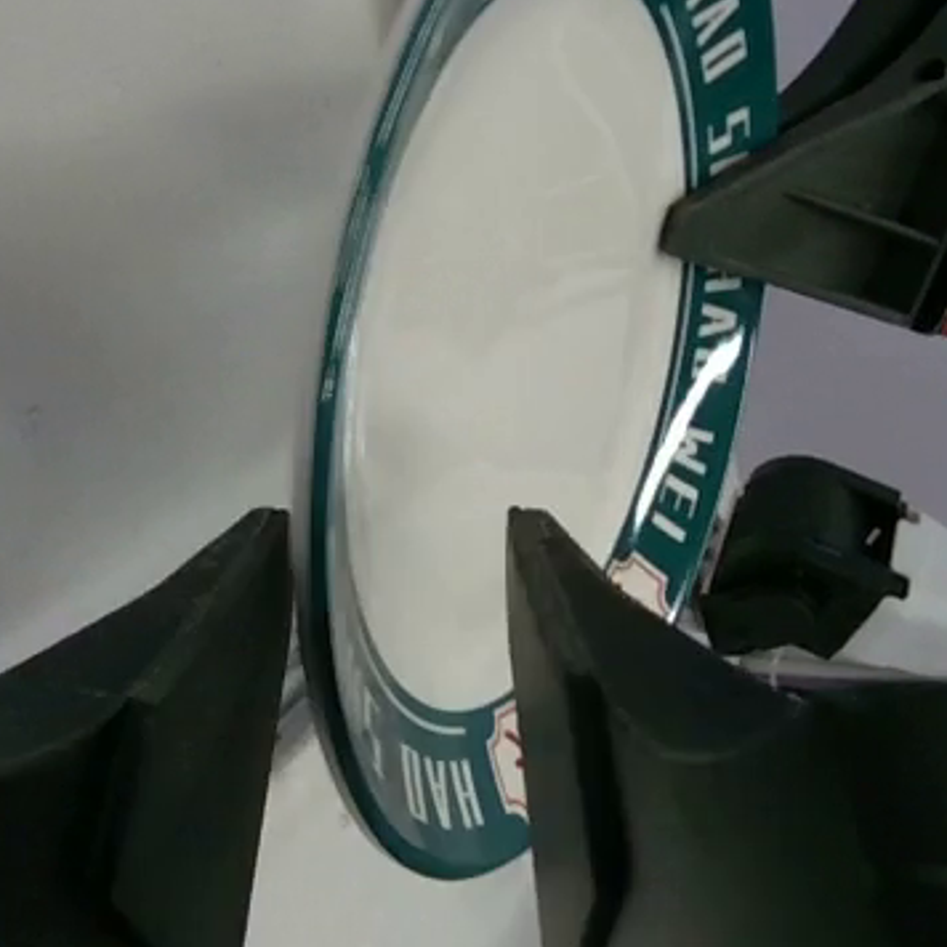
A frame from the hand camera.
How far should the end effector advance along its axis to be level with the round plate located at [522, 357]? Measure in inches. Leave out the unit.
2.4

To grab the round plate located at [522, 357], do I steer left or right?
right

